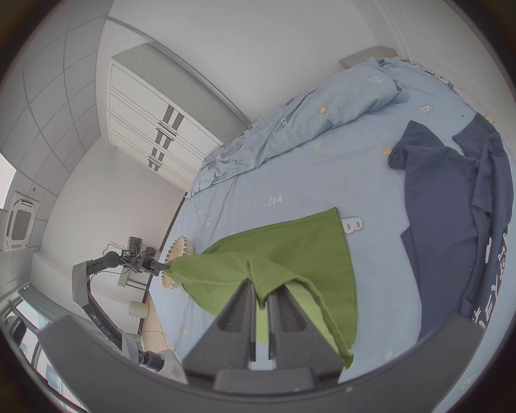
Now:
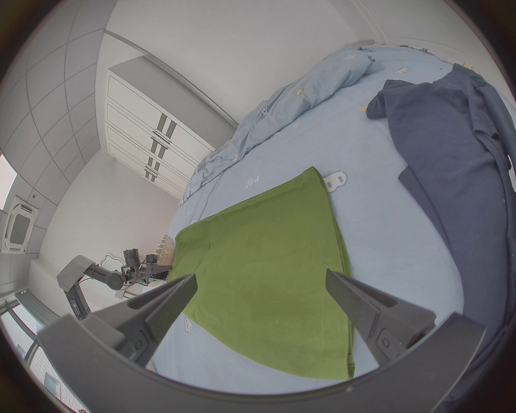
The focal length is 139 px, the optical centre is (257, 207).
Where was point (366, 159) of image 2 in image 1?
[381, 212]
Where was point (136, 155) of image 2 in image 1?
[139, 144]
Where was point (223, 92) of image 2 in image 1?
[232, 84]
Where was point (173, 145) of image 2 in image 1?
[179, 137]
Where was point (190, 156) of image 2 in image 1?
[196, 149]
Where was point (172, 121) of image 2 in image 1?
[179, 113]
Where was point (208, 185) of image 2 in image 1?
[220, 187]
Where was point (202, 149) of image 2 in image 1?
[209, 142]
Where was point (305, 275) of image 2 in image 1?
[326, 296]
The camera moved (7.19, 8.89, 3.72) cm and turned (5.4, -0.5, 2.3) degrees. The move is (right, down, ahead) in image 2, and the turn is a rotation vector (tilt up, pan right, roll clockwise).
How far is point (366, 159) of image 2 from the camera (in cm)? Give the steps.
In image 1: (381, 212)
Lens distortion: too large to triangulate
Depth by eye ≈ 16.6 cm
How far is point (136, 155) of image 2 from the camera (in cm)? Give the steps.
In image 1: (139, 144)
Lens distortion: too large to triangulate
Depth by eye ≈ 154.0 cm
